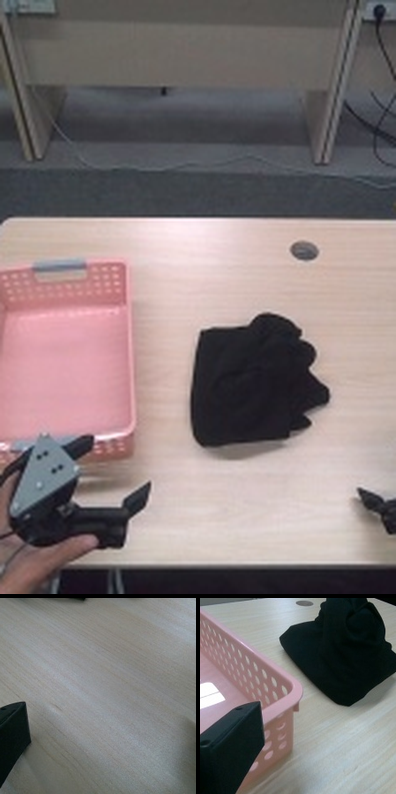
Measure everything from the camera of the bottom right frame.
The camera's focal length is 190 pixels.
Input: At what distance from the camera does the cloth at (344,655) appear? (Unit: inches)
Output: 8.6in.
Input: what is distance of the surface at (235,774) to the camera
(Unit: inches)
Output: 3.0in.
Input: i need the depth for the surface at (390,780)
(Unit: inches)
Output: 6.7in.
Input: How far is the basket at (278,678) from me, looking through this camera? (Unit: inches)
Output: 6.5in.
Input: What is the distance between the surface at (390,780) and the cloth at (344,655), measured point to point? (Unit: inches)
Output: 5.5in.
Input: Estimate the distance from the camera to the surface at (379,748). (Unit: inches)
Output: 7.7in.
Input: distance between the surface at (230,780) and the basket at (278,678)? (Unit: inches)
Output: 4.0in.
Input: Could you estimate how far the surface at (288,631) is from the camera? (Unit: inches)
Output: 12.7in.
